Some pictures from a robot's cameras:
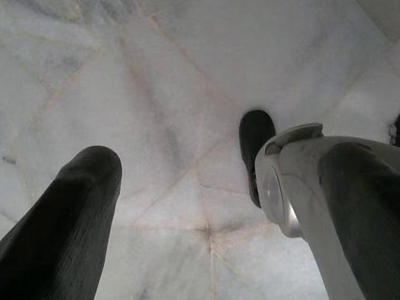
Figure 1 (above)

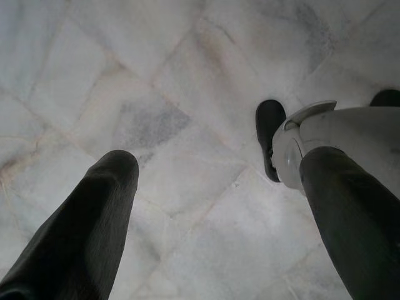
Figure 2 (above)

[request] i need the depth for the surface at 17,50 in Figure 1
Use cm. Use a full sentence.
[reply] The depth at the surface at 17,50 in Figure 1 is 59.7 centimeters.
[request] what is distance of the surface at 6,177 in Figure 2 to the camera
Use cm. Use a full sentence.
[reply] The distance between the lens and the surface at 6,177 in Figure 2 is 70.8 centimeters.
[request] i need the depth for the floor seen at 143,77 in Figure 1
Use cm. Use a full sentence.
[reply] Along the camera's viewing axis, the floor seen at 143,77 in Figure 1 is 58.7 centimeters out.
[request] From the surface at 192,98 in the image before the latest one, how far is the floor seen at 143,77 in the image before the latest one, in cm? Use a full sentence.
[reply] The straight-line distance between the surface at 192,98 in the image before the latest one and the floor seen at 143,77 in the image before the latest one is 10.1 centimeters.
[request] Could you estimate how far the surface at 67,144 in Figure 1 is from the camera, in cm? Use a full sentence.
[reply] The depth at the surface at 67,144 in Figure 1 is 62.5 centimeters.
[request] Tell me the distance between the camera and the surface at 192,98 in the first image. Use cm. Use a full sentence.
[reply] The surface at 192,98 in the first image lies at roughly 58.7 centimeters from the camera.
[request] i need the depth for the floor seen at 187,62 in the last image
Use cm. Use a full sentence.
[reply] Relative to the camera, the floor seen at 187,62 in the last image sits at a depth of 58.9 centimeters.
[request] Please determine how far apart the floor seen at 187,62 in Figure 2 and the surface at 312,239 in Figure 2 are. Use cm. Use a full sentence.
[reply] The distance of the floor seen at 187,62 in Figure 2 from the surface at 312,239 in Figure 2 is about 52.4 centimeters.
